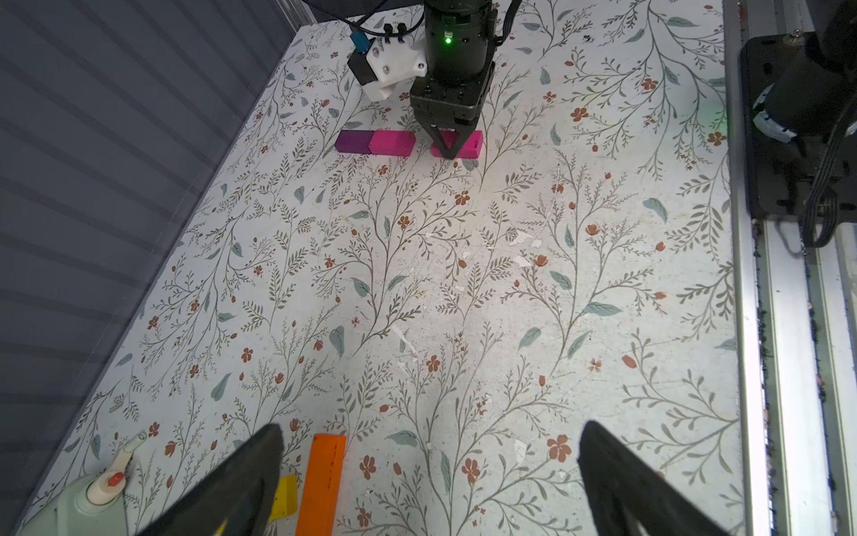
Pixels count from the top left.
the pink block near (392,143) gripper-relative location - left by 48mm; up by 44mm; forward by 365mm
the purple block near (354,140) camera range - 425mm
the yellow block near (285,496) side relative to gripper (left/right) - left
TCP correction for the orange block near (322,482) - left by 95mm; down by 194mm
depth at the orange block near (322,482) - 269mm
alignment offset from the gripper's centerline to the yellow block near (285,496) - left by 130mm; down by 211mm
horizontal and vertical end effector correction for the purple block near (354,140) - left by 104mm; up by 44mm
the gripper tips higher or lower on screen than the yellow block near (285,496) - higher
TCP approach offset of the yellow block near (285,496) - 94mm
